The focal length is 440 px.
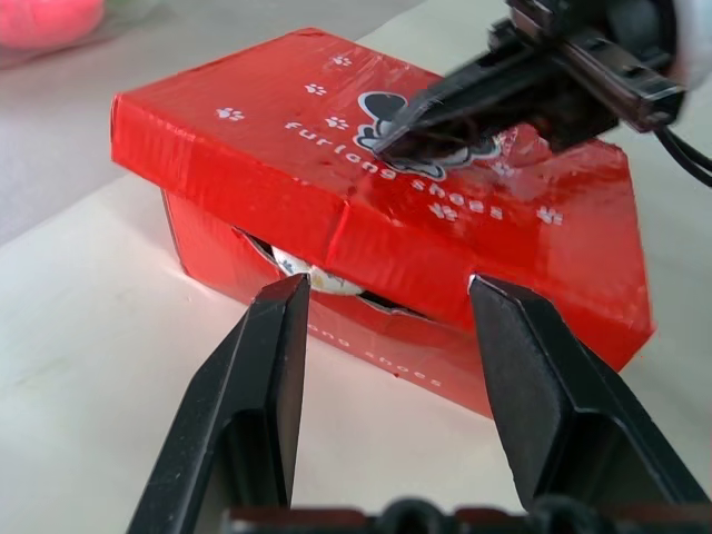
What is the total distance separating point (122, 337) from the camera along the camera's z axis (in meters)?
0.21

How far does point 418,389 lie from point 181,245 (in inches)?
5.27

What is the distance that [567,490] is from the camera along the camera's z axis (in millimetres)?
67

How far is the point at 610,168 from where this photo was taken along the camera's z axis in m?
0.22

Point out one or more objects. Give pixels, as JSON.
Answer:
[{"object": "shoes", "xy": [317, 278]}]

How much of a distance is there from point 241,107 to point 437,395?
156 mm

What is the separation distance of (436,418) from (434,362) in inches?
1.19

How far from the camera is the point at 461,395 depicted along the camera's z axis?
0.657 feet

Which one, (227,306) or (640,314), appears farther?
(227,306)

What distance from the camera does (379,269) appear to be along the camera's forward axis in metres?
0.16

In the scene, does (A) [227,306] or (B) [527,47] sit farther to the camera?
(A) [227,306]

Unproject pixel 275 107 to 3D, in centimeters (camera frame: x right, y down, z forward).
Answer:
(-3.5, -7.2, 19.3)

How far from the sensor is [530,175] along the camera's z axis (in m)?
0.20

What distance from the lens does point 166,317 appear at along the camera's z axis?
0.22 meters

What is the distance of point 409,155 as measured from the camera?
0.18m

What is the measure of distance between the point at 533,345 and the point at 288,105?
0.542 ft

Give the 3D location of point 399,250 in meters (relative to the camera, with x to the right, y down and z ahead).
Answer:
(0.016, -0.006, 0.153)
